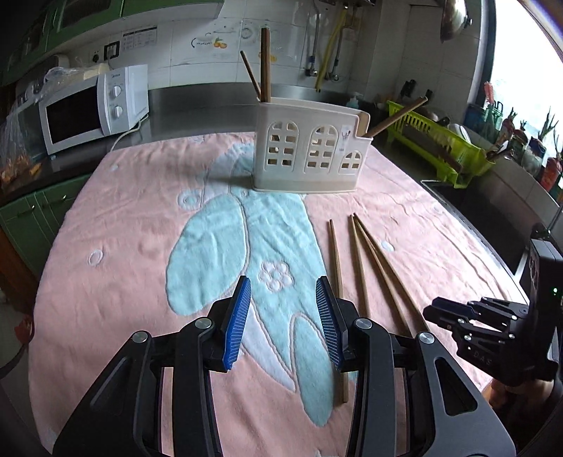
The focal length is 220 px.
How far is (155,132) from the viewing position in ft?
1.86

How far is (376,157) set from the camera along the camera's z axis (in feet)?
1.85

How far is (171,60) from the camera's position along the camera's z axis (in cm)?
67.8

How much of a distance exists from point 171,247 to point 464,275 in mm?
441

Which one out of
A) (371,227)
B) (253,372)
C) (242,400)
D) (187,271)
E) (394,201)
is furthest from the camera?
(394,201)

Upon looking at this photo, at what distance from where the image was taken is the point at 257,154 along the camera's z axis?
311 mm

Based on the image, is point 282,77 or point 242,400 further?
point 282,77

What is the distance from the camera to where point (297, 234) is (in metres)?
0.28

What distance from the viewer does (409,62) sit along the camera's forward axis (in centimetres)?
79.9

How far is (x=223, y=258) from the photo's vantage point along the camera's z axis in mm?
240

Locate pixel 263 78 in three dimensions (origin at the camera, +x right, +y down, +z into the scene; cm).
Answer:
(-2.6, -19.0, 23.0)

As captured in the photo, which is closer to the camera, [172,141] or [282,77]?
[172,141]

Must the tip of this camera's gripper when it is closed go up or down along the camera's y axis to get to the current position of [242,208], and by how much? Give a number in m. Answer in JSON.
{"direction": "up", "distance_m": 0.061}

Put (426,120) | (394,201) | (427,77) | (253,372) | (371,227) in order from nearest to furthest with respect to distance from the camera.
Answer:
(253,372)
(371,227)
(394,201)
(426,120)
(427,77)

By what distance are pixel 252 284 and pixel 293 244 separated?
77 mm

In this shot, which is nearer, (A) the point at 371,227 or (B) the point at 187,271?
(B) the point at 187,271

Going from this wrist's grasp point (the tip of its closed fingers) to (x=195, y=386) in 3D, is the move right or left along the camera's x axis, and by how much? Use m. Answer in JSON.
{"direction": "left", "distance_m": 0.026}

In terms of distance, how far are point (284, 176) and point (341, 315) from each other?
27.7 centimetres

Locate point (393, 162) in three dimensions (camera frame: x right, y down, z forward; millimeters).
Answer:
(354, -208, 614)

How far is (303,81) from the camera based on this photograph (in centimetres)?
98.3

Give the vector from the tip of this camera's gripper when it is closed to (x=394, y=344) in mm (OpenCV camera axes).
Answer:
(44, 12, -62)

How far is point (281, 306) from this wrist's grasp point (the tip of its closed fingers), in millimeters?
88

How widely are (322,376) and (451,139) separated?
0.77m

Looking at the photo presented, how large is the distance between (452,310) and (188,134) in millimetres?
695

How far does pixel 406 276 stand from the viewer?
25.3cm

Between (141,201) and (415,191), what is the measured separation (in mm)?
558

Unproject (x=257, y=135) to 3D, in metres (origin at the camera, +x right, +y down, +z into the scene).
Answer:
(-0.038, -0.133, 0.293)
